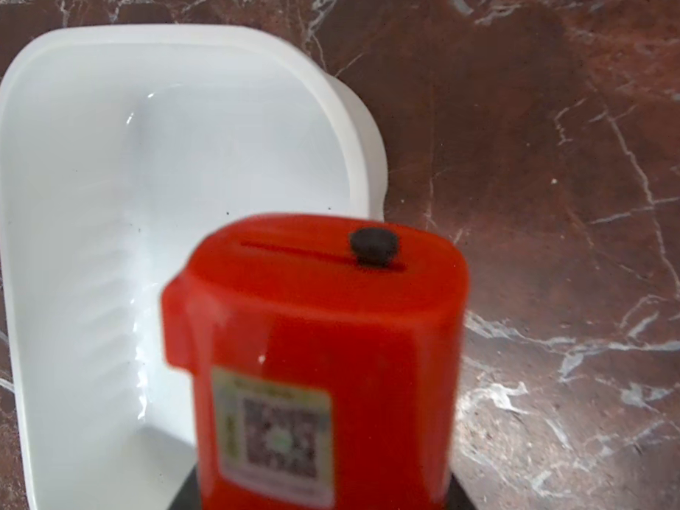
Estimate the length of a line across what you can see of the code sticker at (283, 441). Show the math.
Actual size ≈ 1.4 cm
Edge pixels: (215, 426), (332, 452)
Apparent size = √((332 - 215)² + (452 - 426)²) = 120 px
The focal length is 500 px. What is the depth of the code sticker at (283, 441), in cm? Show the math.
Distance = focal length × actual size / apparent size = 500 × 1.4 / 120 = 5.8 cm
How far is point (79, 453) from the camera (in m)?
0.260
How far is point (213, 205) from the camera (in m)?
0.246
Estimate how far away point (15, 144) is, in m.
0.208
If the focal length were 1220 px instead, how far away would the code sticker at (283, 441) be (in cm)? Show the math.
Distance = focal length × actual size / apparent size = 1220 × 1.4 / 120 = 14.2 cm
